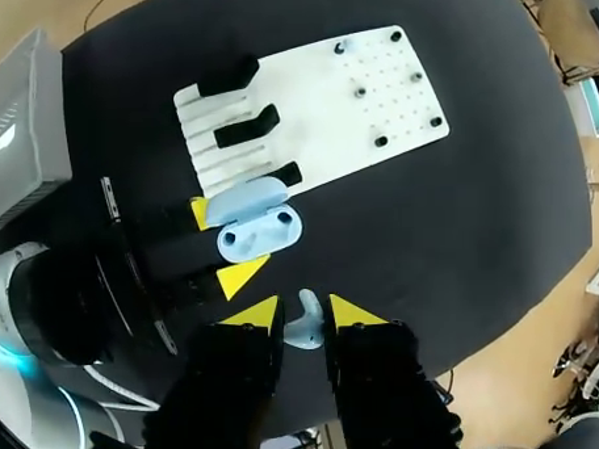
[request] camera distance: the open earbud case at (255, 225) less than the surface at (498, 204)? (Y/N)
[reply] Y
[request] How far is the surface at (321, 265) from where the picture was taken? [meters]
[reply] 0.308 m
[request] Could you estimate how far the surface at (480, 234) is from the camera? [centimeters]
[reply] 31.9 cm
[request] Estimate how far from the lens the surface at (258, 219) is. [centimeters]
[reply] 15.6 cm
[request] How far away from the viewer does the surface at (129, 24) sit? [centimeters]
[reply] 25.5 cm
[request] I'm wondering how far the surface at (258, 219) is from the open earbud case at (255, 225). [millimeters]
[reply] 3 mm
